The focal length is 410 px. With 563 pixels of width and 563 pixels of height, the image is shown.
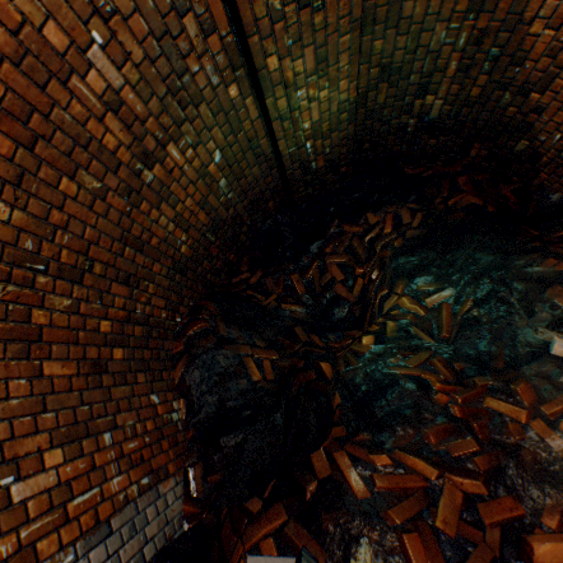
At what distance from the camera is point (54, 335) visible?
2.25m

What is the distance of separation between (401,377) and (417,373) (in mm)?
136

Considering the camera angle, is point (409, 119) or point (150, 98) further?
point (409, 119)

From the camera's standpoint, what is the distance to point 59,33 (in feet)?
6.26

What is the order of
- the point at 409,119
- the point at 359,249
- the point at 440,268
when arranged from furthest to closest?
the point at 359,249 → the point at 409,119 → the point at 440,268

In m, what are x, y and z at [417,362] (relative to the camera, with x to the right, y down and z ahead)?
(1.06, 0.64, 3.18)

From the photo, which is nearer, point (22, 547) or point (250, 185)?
point (22, 547)

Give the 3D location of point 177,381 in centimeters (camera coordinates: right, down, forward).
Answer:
(-98, 95, 377)

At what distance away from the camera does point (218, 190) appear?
157 inches

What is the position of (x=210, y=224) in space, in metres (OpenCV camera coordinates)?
(-0.74, -0.57, 4.23)

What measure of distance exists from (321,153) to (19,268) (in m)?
3.25

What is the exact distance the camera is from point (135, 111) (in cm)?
255

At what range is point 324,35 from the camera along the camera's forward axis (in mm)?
2931

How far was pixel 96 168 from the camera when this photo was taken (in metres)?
2.46

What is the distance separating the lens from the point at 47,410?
81.9 inches

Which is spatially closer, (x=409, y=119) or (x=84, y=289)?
(x=84, y=289)

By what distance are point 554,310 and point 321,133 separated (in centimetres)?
254

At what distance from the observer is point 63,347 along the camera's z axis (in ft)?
7.60

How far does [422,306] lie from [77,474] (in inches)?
122

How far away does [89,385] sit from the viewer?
97.9 inches

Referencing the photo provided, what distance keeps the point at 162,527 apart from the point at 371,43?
392cm

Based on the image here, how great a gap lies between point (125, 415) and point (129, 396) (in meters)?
0.17

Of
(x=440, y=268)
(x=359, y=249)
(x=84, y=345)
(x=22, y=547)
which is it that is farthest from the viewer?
(x=359, y=249)
